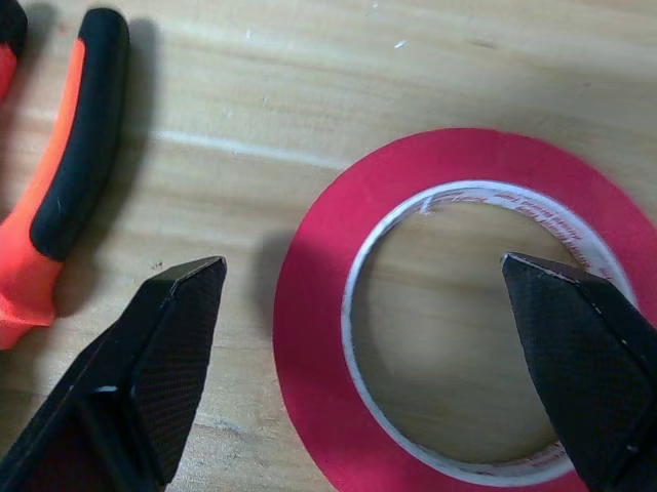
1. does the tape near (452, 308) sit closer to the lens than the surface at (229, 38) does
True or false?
true
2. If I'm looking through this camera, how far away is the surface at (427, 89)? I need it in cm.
approximately 13.6 cm
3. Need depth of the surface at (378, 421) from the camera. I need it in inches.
approximately 4.0 in
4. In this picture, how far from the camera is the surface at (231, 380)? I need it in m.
approximately 0.107 m
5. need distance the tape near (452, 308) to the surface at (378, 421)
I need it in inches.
approximately 1.5 in
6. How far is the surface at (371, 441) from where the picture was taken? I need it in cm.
approximately 9.9 cm
